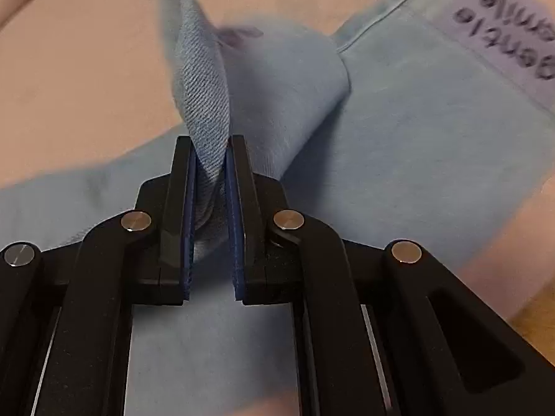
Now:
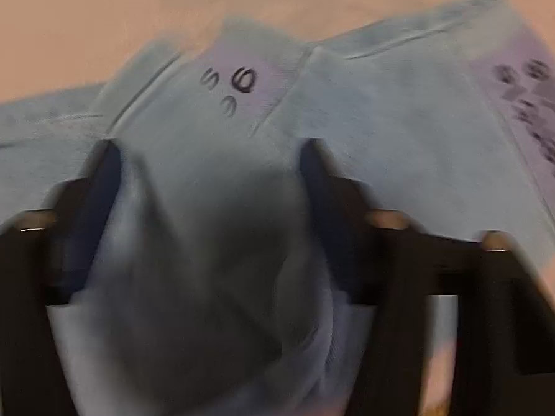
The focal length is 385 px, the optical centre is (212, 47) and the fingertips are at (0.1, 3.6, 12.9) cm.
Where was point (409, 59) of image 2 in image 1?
[379, 39]
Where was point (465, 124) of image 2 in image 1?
[435, 64]
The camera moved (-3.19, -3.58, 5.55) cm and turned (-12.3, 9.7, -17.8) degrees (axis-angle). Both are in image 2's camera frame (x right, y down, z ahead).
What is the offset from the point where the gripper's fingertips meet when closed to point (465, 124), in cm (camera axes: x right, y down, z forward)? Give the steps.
In image 1: (435, 64)
Lens distortion: too large to triangulate
Estimated depth: about 15.6 cm
Right of the camera: about 12.4 cm
Down from the camera: about 3.7 cm
From the fingertips = (right, down, depth) - fingertips = (12.4, 3.7, 15.6) - (0.1, 3.6, 12.9) = (12.3, 0.1, 2.7) cm
Would the fingertips close on that exact spot? no
